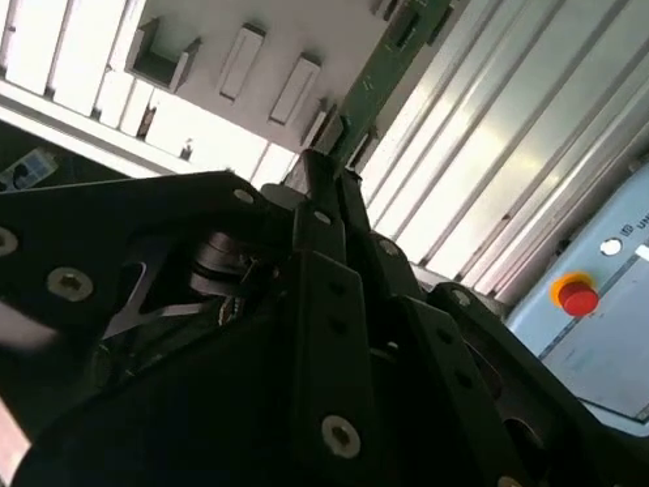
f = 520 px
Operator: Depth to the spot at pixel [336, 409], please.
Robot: 69 mm
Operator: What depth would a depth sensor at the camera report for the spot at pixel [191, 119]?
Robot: 414 mm
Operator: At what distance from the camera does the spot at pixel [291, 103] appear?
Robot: 393 mm
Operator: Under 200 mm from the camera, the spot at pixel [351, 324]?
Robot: Yes
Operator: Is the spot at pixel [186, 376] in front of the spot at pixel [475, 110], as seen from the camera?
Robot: Yes
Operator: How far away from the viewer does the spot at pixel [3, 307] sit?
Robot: 63 mm
